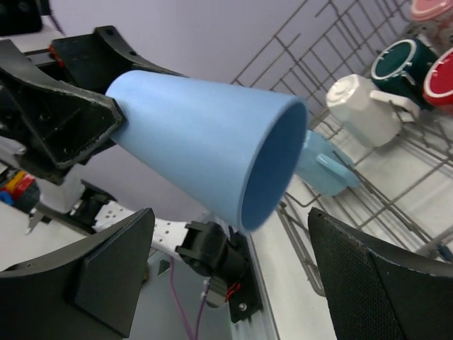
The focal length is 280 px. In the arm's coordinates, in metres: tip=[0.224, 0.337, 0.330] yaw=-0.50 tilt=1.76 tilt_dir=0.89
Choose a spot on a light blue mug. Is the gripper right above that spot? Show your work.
Light blue mug: at (322, 166)
Going straight down, the gripper lands at: (229, 207)
Error right in the picture ≈ 0.007 m
Error up in the picture ≈ 0.248 m
Picture right, in the arm's axes = (cos(yaw), sin(yaw)) = (cos(-0.50), sin(-0.50)) = (0.878, -0.479)
Picture up, in the arm's axes = (-sin(yaw), cos(yaw)) = (0.479, 0.878)
Move = error right × picture right + error up × picture up = 0.007 × (0.878, -0.479) + 0.248 × (0.479, 0.878) = (0.125, 0.214) m
New position = tip + move = (0.224, 0.337) + (0.125, 0.214) = (0.349, 0.551) m
Length of the move = √(0.125² + 0.214²) = 0.248 m
Lined up (within 0.02 m)? 0.248 ≥ 0.02, so no
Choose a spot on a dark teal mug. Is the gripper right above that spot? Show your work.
Dark teal mug: at (403, 67)
Going straight down, the gripper lands at: (229, 207)
Error right in the picture ≈ 0.177 m
Error up in the picture ≈ 0.301 m
Picture right, in the arm's axes = (cos(yaw), sin(yaw)) = (cos(-0.50), sin(-0.50)) = (0.878, -0.479)
Picture up, in the arm's axes = (-sin(yaw), cos(yaw)) = (0.479, 0.878)
Move = error right × picture right + error up × picture up = 0.177 × (0.878, -0.479) + 0.301 × (0.479, 0.878) = (0.300, 0.179) m
New position = tip + move = (0.224, 0.337) + (0.300, 0.179) = (0.524, 0.516) m
Length of the move = √(0.300² + 0.179²) = 0.349 m
Lined up (within 0.02 m)? 0.349 ≥ 0.02, so no
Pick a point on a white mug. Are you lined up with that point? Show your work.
White mug: at (361, 109)
Going straight down, the gripper lands at: (229, 207)
Error right in the picture ≈ 0.101 m
Error up in the picture ≈ 0.288 m
Picture right, in the arm's axes = (cos(yaw), sin(yaw)) = (cos(-0.50), sin(-0.50)) = (0.878, -0.479)
Picture up, in the arm's axes = (-sin(yaw), cos(yaw)) = (0.479, 0.878)
Move = error right × picture right + error up × picture up = 0.101 × (0.878, -0.479) + 0.288 × (0.479, 0.878) = (0.227, 0.204) m
New position = tip + move = (0.224, 0.337) + (0.227, 0.204) = (0.451, 0.541) m
Length of the move = √(0.227² + 0.204²) = 0.305 m
Lined up (within 0.02 m)? 0.305 ≥ 0.02, so no
